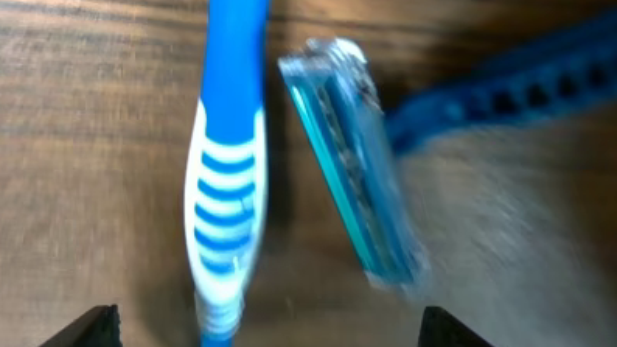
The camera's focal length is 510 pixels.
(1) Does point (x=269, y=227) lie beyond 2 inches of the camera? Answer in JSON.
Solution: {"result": true}
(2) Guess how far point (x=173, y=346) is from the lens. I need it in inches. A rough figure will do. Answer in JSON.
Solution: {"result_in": 5}
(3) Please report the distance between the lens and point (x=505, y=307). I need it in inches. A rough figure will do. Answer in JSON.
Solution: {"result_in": 5}
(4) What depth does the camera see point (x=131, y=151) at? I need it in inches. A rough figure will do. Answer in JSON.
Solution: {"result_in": 4}
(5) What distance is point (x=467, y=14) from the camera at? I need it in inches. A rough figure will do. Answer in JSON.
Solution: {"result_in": 3}
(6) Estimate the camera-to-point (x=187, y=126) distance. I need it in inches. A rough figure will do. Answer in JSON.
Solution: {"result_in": 3}
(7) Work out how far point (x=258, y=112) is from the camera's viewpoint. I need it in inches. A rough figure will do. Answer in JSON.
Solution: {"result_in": 3}
